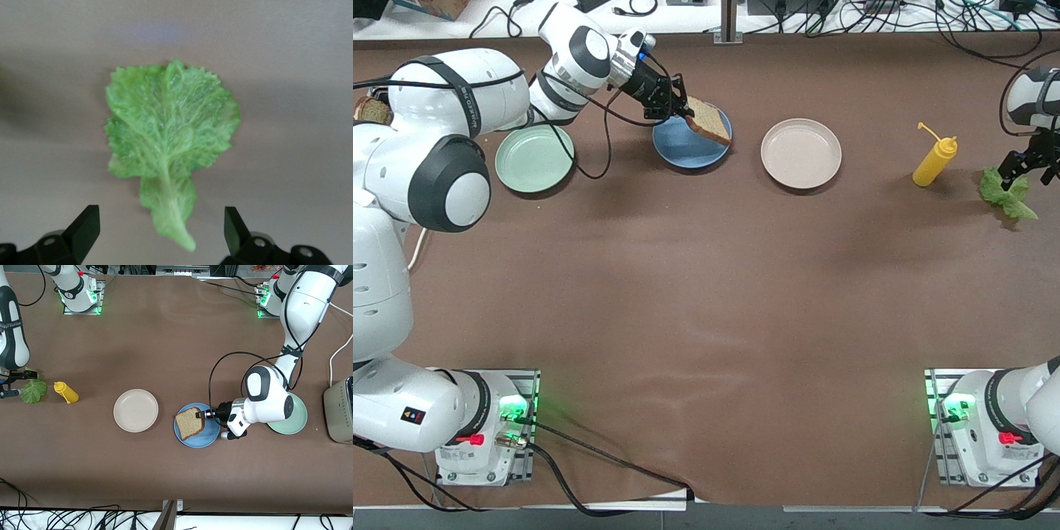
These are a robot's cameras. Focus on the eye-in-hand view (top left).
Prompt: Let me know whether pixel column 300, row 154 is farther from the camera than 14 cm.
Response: yes

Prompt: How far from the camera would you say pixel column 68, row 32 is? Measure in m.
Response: around 0.16 m

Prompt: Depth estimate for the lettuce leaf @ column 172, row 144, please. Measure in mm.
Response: around 179 mm

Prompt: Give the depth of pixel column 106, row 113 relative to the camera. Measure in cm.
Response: around 19 cm

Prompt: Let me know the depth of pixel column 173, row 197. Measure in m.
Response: around 0.19 m

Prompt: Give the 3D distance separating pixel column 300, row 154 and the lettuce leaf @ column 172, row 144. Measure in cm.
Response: around 13 cm

